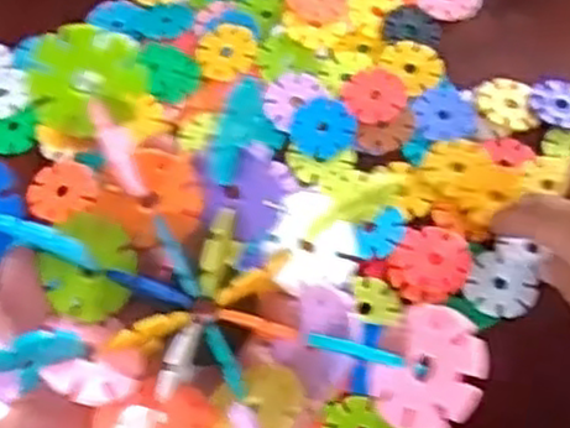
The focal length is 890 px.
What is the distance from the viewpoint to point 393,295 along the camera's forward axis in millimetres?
396

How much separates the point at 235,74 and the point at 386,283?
13.5 cm

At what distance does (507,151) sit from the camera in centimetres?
43.4

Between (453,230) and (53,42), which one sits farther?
(453,230)

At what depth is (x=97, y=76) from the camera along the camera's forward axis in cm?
24.4

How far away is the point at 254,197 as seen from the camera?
266 mm

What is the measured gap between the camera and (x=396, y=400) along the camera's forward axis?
22.6cm

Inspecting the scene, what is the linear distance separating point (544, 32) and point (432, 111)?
8.1 centimetres

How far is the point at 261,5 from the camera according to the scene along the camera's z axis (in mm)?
475

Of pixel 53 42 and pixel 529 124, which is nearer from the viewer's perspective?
pixel 53 42

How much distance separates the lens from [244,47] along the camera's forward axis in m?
0.46

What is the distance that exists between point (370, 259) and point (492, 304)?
5.7 centimetres

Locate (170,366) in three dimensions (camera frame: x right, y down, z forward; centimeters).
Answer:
(-3.3, 4.4, 25.5)

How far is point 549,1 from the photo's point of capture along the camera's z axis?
0.48 meters

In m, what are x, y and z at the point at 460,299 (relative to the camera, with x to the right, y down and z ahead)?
(0.077, 0.038, 0.393)

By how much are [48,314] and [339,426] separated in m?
0.16

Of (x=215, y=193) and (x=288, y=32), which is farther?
(x=288, y=32)

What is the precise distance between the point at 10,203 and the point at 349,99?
0.24 metres

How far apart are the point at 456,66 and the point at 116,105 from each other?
0.828ft

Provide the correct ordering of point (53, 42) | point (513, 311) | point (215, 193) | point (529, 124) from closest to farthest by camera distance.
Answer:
1. point (53, 42)
2. point (215, 193)
3. point (513, 311)
4. point (529, 124)

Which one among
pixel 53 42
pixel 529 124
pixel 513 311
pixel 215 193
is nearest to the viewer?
pixel 53 42

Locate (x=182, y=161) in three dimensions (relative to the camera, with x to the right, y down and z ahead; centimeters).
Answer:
(-3.1, -1.6, 26.5)

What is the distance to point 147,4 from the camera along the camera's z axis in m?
0.49
